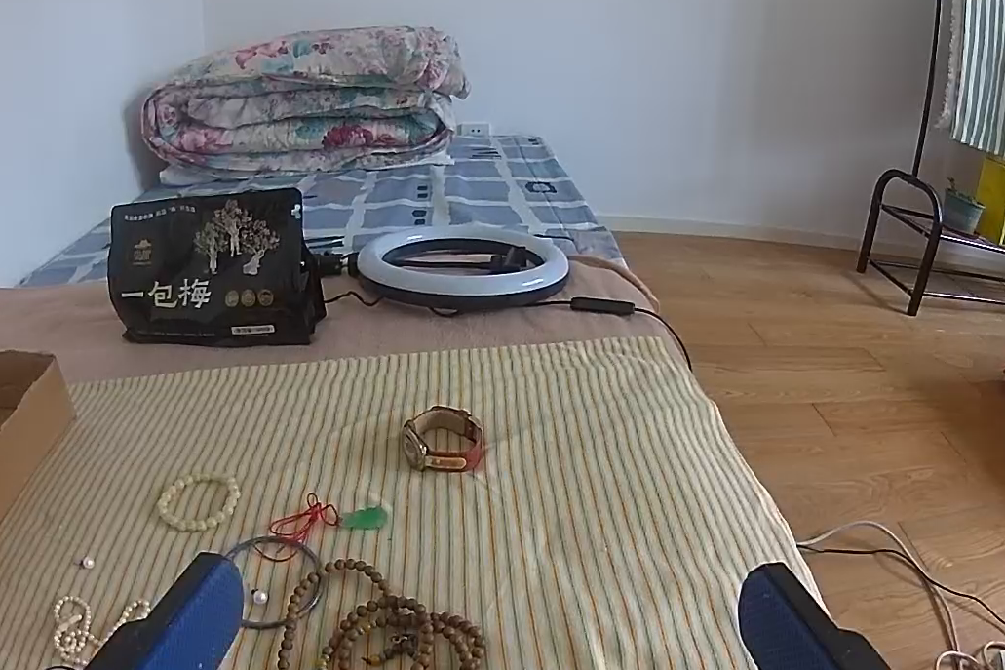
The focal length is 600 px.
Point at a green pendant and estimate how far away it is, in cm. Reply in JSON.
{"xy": [367, 517], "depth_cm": 38.4}
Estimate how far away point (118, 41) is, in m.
1.015
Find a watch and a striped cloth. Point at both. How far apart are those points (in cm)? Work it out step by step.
Watch: pixel (444, 441), depth ≈ 45.7 cm
Striped cloth: pixel (560, 585), depth ≈ 34.5 cm
Gap in the image plane ≈ 10.8 cm
Depth gap = 45.7 − 34.5 = 11.2 cm
Straight-line distance = √(gap in the image plane² + depth gap²) = √(10.8² + 11.2²) = 15.6 cm
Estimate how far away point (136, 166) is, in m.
1.205
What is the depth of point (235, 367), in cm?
52.9
